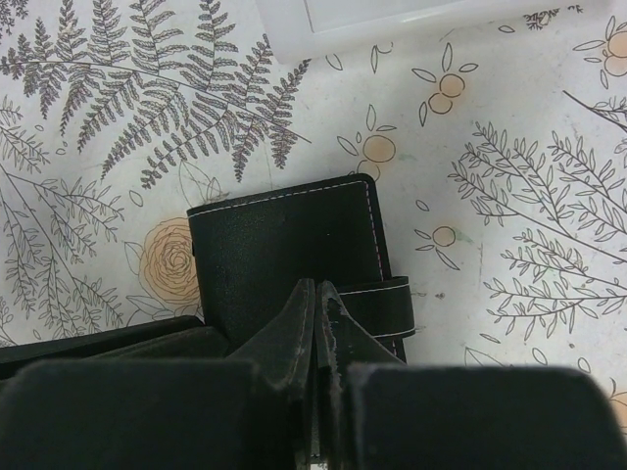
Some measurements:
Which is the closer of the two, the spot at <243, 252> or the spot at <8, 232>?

spot at <243, 252>

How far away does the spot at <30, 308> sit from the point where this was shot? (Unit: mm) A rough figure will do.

204

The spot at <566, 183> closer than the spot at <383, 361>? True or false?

False.

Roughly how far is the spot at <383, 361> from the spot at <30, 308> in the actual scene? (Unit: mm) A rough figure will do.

195

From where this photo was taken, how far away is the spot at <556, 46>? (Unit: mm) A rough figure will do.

156

